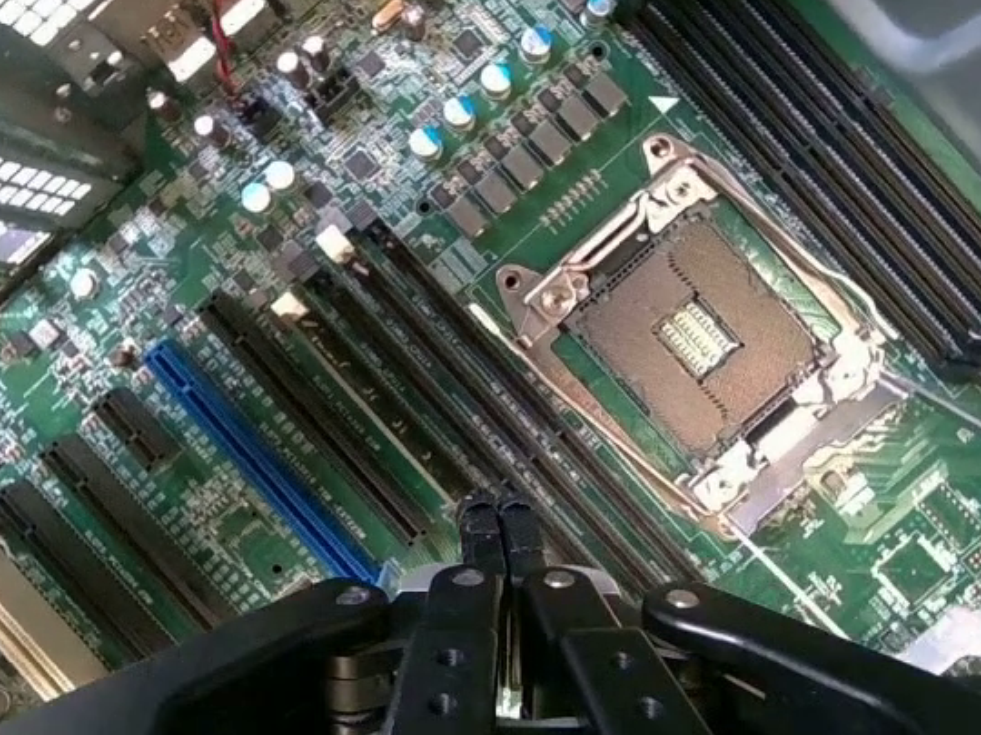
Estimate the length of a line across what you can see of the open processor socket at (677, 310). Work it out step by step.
True size ~ 8.4 cm
Endpoints: (597, 229), (815, 451)
Apparent size = sqrt((815 - 597)**2 + (451 - 229)**2) = 311 px
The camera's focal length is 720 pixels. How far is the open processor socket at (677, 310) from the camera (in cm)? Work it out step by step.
Depth = focal length * true size / apparent size = 720 * 8.4 / 311 = 19.4 cm
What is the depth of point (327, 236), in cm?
18.7
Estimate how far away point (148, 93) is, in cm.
19.5
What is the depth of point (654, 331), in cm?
20.1
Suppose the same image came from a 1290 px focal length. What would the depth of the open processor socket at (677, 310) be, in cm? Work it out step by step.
Depth = focal length * true size / apparent size = 1290 * 8.4 / 311 = 34.8 cm
